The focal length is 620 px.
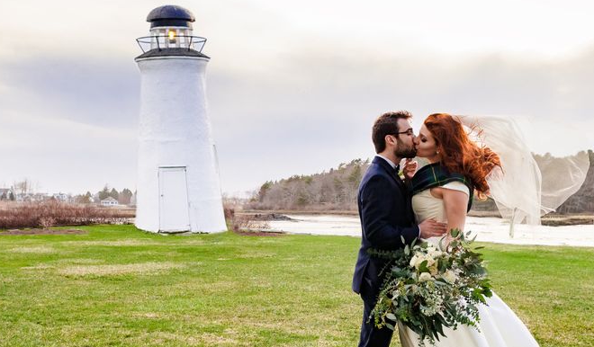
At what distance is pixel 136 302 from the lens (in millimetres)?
10890

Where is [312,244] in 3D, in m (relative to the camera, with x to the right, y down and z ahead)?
(0.62, 2.78, 24.07)

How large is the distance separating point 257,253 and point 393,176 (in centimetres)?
1543

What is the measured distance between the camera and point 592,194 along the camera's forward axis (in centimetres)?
7219

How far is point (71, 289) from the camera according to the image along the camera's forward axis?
1232cm

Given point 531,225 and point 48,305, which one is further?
point 48,305

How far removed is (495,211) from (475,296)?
60.2 meters

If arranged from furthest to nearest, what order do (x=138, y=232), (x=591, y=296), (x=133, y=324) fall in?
(x=138, y=232) > (x=591, y=296) > (x=133, y=324)

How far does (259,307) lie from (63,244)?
14.9 m

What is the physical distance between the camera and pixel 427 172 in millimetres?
4740

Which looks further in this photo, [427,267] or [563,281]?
[563,281]

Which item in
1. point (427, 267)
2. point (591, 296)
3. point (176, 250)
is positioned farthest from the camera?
point (176, 250)

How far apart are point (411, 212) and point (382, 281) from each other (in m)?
0.60

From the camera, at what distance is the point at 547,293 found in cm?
1195

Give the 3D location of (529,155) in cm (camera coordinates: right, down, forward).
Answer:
(199, -15, 529)

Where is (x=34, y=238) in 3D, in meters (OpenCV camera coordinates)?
(-10.83, 2.70, 25.32)

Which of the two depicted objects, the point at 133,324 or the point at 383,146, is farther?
the point at 133,324

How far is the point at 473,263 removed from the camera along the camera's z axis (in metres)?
4.59

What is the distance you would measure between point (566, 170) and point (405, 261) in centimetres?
210

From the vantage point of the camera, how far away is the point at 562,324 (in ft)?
29.5

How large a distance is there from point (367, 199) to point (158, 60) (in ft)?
79.0

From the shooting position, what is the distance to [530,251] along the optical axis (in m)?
21.2

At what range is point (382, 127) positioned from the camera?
16.0 ft
